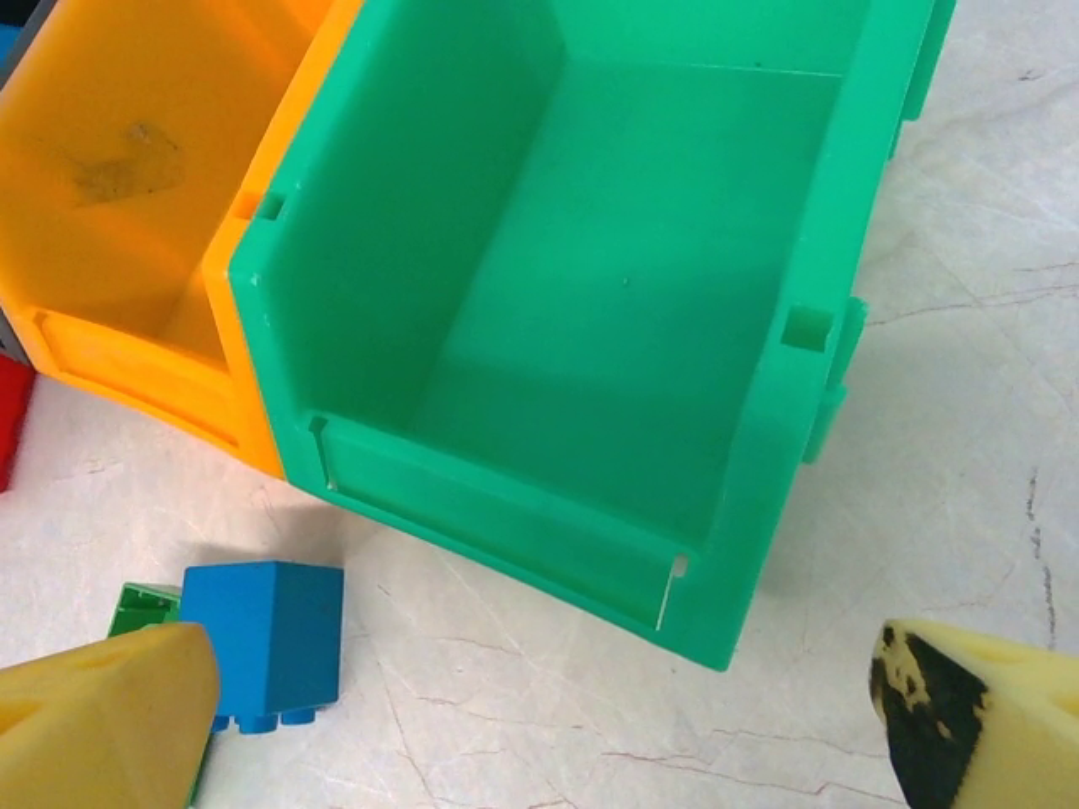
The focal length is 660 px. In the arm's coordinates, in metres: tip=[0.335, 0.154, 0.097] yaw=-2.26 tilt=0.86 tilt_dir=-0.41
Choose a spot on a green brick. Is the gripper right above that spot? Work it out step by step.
Green brick: pixel (144, 604)
Going straight down, the gripper lands at: (644, 653)
Error right in the picture ≈ -0.150 m
Error up in the picture ≈ 0.015 m
Picture right, in the arm's axes = (cos(yaw), sin(yaw)) = (cos(-2.26), sin(-2.26)) = (-0.636, -0.772)
Picture up, in the arm's axes = (-sin(yaw), cos(yaw)) = (0.772, -0.636)
Move = error right × picture right + error up × picture up = -0.150 × (-0.636, -0.772) + 0.015 × (0.772, -0.636) = (0.107, 0.106) m
New position = tip + move = (0.335, 0.154) + (0.107, 0.106) = (0.442, 0.260) m
Length of the move = √(0.107² + 0.106²) = 0.151 m
Lined up (within 0.02 m)? 0.151 ≥ 0.02, so no
